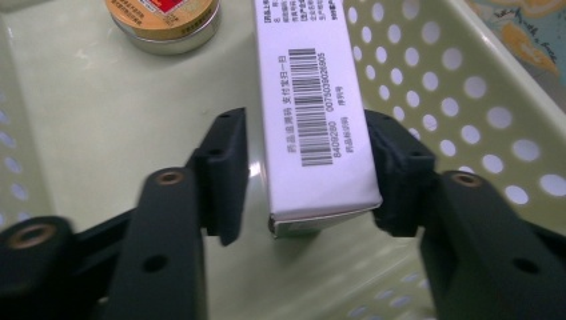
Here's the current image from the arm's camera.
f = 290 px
I'm trying to figure out if the surface at <236, 112> or the surface at <374, 202> is closer to the camera. Which? Answer in a sentence.
That would be the surface at <374, 202>.
I'm trying to figure out if the surface at <299, 172> or the surface at <387, 24> is closer to the camera. Which? Answer in a sentence.
That would be the surface at <299, 172>.
How far does the camera sit from the surface at <232, 218>? In centimetres, please. Tell me briefly.
Roughly 8.8 centimeters from the viewpoint.
How far is the surface at <387, 24> away from the surface at <299, 172>? In centimetres, please. Answer in a sentence.
I'd say 10.8 centimeters.
Is it more than 7 centimeters from the camera to the surface at <349, 55>? Reply YES or NO.
YES
